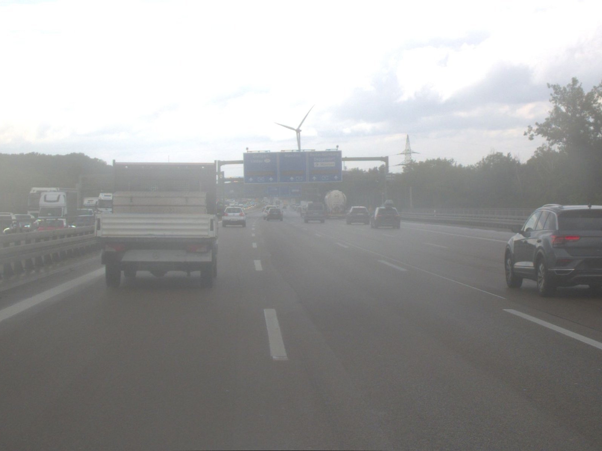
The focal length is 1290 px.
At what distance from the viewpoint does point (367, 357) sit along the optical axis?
41.8ft

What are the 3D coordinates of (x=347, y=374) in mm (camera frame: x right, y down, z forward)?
(404, 1304, 11348)

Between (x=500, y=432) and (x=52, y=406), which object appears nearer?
(x=500, y=432)

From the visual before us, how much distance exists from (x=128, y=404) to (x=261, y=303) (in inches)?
384

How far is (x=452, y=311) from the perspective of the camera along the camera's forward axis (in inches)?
717

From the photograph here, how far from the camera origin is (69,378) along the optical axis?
11023 millimetres

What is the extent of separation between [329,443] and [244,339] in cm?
623

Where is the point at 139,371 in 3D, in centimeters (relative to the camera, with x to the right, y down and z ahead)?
(-146, 132, 1167)

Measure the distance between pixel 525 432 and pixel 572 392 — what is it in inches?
71.7

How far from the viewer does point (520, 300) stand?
65.2 ft

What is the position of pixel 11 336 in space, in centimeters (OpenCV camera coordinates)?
(-321, 122, 1422)

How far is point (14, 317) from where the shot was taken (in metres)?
16.9

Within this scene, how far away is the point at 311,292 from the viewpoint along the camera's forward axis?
21793mm

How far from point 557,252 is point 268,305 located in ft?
14.9

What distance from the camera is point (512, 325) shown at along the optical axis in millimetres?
16091

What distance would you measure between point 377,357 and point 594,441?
4.90 m

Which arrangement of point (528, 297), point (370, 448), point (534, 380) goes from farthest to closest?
point (528, 297) → point (534, 380) → point (370, 448)

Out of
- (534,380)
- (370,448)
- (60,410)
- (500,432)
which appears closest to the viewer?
(370,448)

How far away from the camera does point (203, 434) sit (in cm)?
834

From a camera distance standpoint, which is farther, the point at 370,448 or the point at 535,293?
the point at 535,293

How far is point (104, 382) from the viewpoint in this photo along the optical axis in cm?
1069

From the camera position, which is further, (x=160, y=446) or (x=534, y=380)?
(x=534, y=380)

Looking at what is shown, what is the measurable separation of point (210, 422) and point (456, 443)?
1.80m
